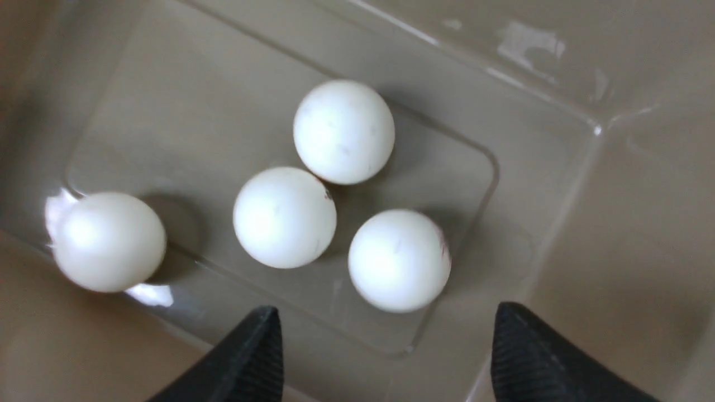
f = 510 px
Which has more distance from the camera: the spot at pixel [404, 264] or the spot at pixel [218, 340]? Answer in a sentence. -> The spot at pixel [218, 340] is more distant.
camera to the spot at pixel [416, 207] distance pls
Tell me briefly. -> Approximately 22.1 centimeters.
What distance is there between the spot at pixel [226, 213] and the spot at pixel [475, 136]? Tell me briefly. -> 11.4 centimeters or so.
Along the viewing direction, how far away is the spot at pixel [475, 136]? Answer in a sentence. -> The depth is 22.1 centimeters.
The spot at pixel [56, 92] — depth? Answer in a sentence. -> It's roughly 22.8 centimeters from the lens.
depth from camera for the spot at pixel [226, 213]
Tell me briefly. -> 22.3 centimeters, roughly.
